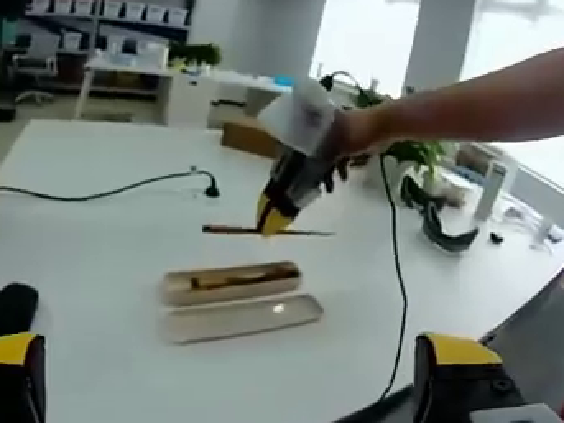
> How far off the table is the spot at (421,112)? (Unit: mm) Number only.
341
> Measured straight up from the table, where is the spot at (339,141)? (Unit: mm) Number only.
281
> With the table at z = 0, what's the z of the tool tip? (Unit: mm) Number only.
269
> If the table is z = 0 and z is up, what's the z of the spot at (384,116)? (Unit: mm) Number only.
322
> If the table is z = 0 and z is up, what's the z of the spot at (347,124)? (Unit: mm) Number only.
301
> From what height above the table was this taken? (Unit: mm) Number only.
362
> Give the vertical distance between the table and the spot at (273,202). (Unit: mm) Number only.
182
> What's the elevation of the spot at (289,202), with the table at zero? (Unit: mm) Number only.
192
